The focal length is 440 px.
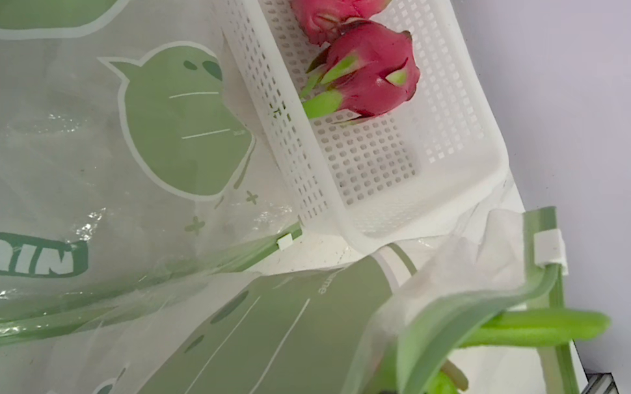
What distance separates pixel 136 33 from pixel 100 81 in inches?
1.65

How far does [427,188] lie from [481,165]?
7.0 cm

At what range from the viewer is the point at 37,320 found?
1.019 ft

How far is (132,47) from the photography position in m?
0.299

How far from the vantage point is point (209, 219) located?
0.332 m

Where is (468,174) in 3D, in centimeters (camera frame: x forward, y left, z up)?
(48.7, -18.0, 2.5)

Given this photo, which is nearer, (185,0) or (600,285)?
(185,0)

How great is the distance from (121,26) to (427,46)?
0.331 m

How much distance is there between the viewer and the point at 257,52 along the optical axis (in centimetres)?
34.9

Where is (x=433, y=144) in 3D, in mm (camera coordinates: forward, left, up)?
(527, -149, 62)

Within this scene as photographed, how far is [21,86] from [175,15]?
103 millimetres

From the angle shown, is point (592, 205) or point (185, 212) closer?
point (185, 212)

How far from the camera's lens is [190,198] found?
0.309 meters

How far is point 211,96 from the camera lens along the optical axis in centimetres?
32.2

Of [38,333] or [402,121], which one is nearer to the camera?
[38,333]

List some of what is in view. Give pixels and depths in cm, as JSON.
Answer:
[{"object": "empty printed bag", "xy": [26, 88], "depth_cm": 27.0}, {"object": "white basket", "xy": [399, 162], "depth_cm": 52.5}]

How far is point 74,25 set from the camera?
278mm

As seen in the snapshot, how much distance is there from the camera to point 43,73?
0.271 meters
